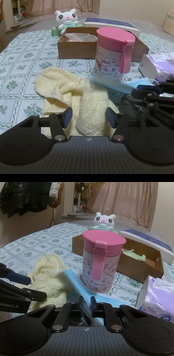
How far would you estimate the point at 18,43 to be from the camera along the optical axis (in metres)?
0.447

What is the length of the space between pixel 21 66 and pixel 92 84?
0.951 ft

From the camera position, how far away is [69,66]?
1.026 ft

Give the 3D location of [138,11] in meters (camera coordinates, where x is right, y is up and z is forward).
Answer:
(0.791, 1.152, 1.049)

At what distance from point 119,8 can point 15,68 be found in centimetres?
147.6

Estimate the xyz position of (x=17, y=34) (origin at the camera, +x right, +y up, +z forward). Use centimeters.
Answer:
(-108.5, 80.1, 110.4)

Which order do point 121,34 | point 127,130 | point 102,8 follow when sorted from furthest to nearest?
point 102,8
point 121,34
point 127,130

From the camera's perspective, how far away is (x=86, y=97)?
0.555 ft

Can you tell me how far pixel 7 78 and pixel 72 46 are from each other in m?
0.254

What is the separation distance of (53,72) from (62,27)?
0.343 metres

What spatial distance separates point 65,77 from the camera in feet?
0.842

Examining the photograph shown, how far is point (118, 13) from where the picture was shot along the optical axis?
1093 mm

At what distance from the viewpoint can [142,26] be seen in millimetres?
900

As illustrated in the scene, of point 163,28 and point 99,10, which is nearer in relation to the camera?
point 99,10

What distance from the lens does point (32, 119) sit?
81 mm

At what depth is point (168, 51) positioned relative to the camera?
1.546 ft

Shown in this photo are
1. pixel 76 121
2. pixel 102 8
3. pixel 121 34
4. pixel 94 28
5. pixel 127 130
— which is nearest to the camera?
pixel 127 130

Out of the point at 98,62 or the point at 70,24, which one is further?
the point at 70,24

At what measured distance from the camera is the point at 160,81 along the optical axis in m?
0.243

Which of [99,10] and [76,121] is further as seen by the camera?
[99,10]

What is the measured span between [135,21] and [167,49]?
35.37 inches

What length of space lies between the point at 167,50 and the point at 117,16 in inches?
40.14

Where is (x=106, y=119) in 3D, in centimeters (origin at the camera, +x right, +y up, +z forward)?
(3.3, -5.6, 16.3)
